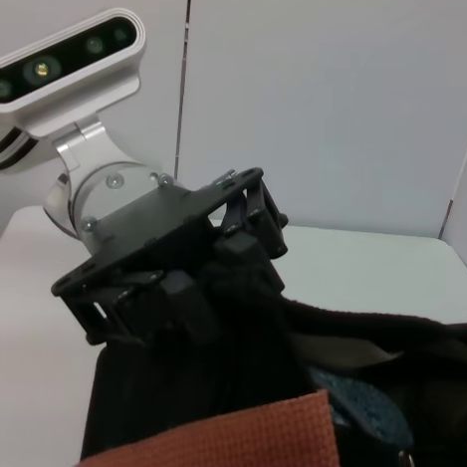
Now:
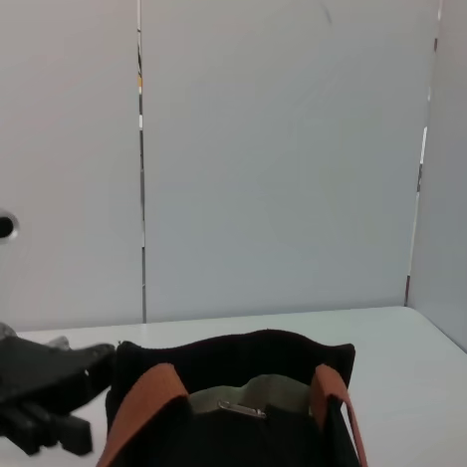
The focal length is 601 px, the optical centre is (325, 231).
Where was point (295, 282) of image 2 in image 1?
[330, 197]
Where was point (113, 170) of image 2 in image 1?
[156, 51]
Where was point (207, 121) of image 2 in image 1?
[263, 11]
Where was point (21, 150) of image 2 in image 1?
[62, 15]
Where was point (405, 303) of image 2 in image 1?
[440, 235]
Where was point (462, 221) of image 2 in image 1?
out of view
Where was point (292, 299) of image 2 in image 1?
[324, 214]
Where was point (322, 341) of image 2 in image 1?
[346, 265]
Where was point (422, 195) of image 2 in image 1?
out of view
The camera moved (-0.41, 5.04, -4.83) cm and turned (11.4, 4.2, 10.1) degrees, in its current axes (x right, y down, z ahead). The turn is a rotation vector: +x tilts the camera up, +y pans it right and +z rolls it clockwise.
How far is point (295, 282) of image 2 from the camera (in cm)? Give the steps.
Match in image 1: (330, 197)
Lens distortion: small
Without the rotation = (330, 197) rotated by (-11.4, -4.2, -10.1) degrees = (290, 320)
Shift in y = 320 - 282 = 38 px
Pixels from centre = 320 - 231 = 89 px
Depth = (focal length · move down - pixels from centre · move ahead) / shift = (601 · 5.04 - 89 · (-4.83)) / 38 = (3029.04 - (-429.87)) / 38 = 3458.91 / 38 = 91.0 cm
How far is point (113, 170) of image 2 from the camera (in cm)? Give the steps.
Match in image 1: (156, 51)
Lens distortion: small
Without the rotation = (156, 51) rotated by (-11.4, -4.2, -10.1) degrees = (96, 208)
Shift in y = 208 - 170 = 38 px
Pixels from centre = 208 - 231 = -23 px
Depth = (focal length · move down - pixels from centre · move ahead) / shift = (601 · 5.04 - (-23) · (-4.83)) / 38 = (3029.04 - 111.09) / 38 = 2917.95 / 38 = 76.8 cm
